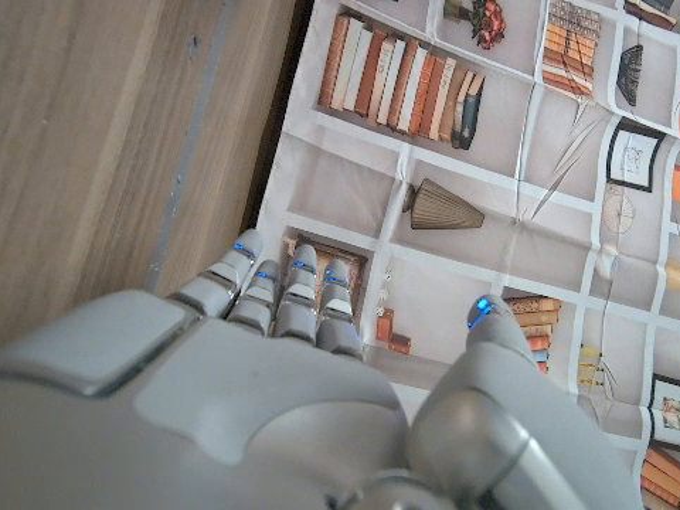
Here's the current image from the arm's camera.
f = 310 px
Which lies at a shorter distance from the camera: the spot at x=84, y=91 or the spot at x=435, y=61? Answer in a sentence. In this photo, of the spot at x=84, y=91 and the spot at x=435, y=61, the one closer to the camera is the spot at x=84, y=91.
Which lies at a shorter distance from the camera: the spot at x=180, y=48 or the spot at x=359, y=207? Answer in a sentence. In this photo, of the spot at x=180, y=48 and the spot at x=359, y=207, the one closer to the camera is the spot at x=180, y=48.
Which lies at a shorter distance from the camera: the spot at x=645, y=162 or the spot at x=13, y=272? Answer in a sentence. In this photo, of the spot at x=645, y=162 and the spot at x=13, y=272, the one closer to the camera is the spot at x=13, y=272.
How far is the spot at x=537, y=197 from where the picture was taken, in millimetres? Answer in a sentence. The z-distance from the camera to the spot at x=537, y=197 is 513 mm.
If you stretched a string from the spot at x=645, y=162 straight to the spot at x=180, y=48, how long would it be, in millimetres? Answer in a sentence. The real-world distance between the spot at x=645, y=162 and the spot at x=180, y=48 is approximately 737 mm.
